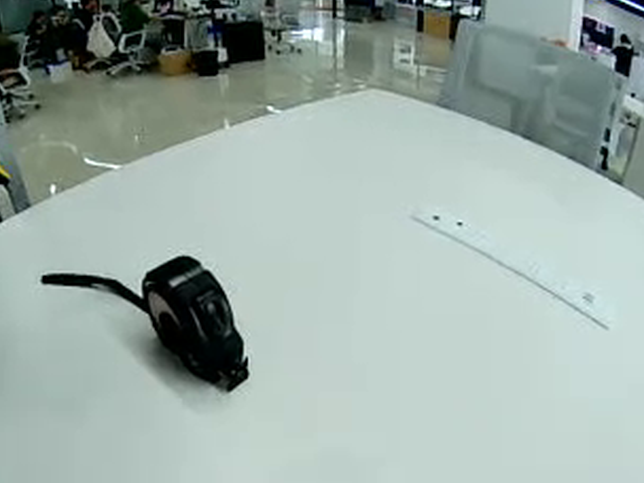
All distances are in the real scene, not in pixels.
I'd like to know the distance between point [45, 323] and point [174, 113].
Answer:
3.51 meters
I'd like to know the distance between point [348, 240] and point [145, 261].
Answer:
0.24 meters
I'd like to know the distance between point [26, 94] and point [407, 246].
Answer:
5.07 meters
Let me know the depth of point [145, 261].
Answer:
0.48 meters
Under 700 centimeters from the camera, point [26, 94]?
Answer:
yes
